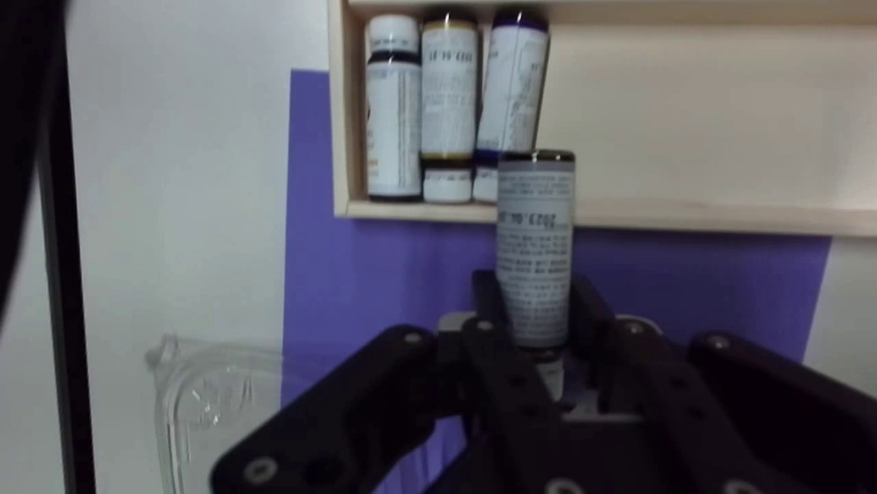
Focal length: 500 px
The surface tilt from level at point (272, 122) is 0°.
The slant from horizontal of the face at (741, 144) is 1°.
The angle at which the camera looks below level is 79°.
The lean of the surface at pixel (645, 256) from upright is 89°.
